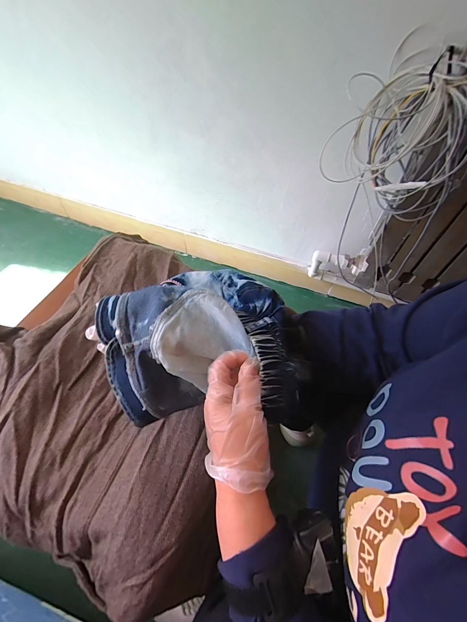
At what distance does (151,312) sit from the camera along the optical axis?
0.359m

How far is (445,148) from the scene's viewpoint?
0.478 meters

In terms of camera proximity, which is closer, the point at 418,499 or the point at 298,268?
the point at 418,499

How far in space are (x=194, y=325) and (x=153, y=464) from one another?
22.9cm

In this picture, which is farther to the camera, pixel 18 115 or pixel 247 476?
pixel 18 115

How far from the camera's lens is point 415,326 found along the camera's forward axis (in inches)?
12.74

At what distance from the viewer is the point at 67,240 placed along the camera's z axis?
129.3cm

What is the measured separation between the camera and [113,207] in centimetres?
118.3

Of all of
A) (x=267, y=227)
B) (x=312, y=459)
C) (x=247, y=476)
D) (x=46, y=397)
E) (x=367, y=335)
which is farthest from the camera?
(x=267, y=227)

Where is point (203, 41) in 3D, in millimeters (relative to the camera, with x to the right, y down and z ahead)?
(-64, -585, 628)

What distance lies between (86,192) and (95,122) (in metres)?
0.339

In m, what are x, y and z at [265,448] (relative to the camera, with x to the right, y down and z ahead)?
(0.031, 0.133, 0.279)

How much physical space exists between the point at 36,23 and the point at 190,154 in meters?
0.476

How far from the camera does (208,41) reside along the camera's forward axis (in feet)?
2.042

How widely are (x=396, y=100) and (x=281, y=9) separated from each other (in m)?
0.253

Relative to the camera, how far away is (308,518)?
0.895 feet

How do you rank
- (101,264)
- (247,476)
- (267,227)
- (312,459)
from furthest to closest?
(267,227), (312,459), (101,264), (247,476)

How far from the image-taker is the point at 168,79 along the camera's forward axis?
2.431 feet

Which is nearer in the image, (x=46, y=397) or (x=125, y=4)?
(x=46, y=397)

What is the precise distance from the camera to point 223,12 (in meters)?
0.546

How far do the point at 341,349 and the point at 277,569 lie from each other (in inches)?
9.39

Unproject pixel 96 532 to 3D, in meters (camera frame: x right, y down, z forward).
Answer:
(-0.187, 0.303, 0.396)

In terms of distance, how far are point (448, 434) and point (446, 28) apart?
0.590 meters
